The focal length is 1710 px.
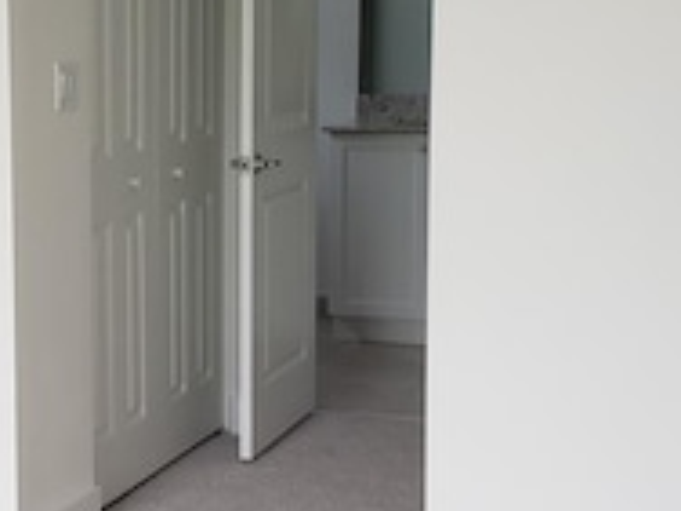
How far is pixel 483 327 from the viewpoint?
11.2 feet

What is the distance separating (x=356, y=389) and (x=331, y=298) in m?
1.06

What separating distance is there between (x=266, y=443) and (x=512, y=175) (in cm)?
183

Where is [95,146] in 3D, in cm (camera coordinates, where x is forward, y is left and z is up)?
(413, 59, 26)

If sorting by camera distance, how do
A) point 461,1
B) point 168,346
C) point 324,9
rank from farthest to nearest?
point 324,9, point 168,346, point 461,1

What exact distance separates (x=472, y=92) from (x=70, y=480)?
138cm

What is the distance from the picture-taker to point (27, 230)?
12.1 ft

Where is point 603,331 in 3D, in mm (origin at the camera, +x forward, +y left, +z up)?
(3339, -486, -143)

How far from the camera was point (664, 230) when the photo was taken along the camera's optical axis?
10.8ft

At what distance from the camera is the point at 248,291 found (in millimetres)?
4662

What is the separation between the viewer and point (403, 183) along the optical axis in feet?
22.2

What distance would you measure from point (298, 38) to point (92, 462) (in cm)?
158

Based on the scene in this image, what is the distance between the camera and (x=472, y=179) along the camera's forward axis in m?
3.36

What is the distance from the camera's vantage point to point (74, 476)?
4.02 m

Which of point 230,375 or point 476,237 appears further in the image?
point 230,375

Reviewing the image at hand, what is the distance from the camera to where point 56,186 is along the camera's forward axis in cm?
383

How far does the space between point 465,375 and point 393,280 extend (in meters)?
3.38

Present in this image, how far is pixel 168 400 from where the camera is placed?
15.6 ft

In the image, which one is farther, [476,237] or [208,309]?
[208,309]

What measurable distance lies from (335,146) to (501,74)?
3.56 meters

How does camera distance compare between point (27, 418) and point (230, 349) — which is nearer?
point (27, 418)

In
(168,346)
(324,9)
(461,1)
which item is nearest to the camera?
(461,1)

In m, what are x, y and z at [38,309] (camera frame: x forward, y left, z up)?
(3.78, 0.67, -0.12)
